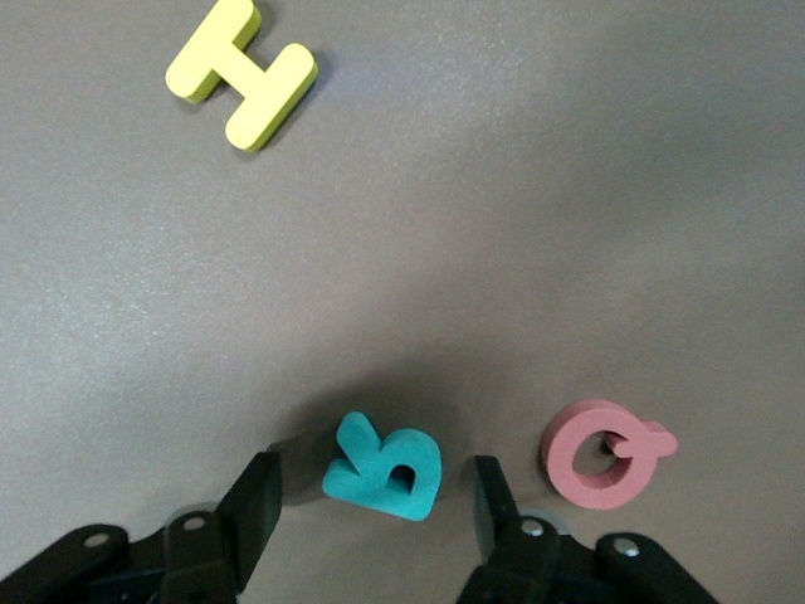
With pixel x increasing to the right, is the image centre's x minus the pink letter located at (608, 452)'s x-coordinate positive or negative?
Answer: Negative
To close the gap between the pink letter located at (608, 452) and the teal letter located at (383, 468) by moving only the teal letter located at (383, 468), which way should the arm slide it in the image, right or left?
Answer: Right
